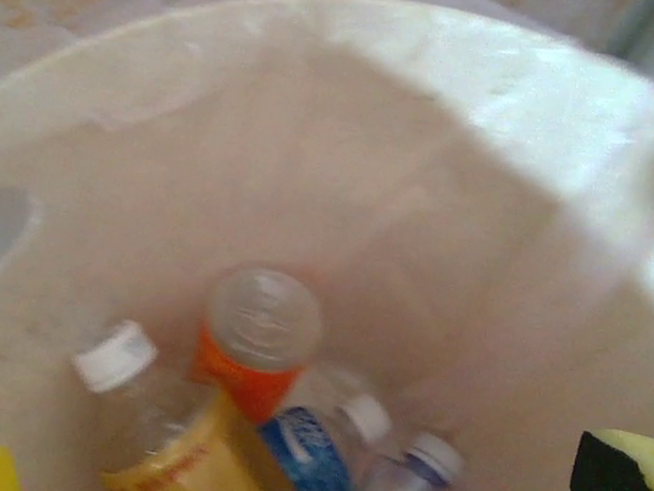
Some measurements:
**Roughly how far is the bin seen at (480, 192) from the surface at (187, 163) in the actual scene?**
4.3 inches.

**Roughly how far is the surface at (382, 470) from the surface at (123, 401) in the actual scene?**
7.6 inches.

**Roughly how far is the surface at (74, 23) from the surface at (357, 280) in the actual scene?**
6.6 inches.

**Roughly how far is the surface at (124, 174) from the surface at (503, 337) in the actual scene?**
6.9 inches.

**Compared to the surface at (124, 174), how much farther from the lens is the bin seen at (480, 192)?**
1.4 inches.

**Compare the depth of the surface at (187, 163) and the surface at (382, 470); which is closer to the camera?**
The surface at (187, 163).

**Which is further off, the surface at (123, 401) or the surface at (357, 280)?**
The surface at (357, 280).

**As seen in the photo, which lies farther from the camera: the surface at (503, 337) or the surface at (74, 23)?**
The surface at (503, 337).

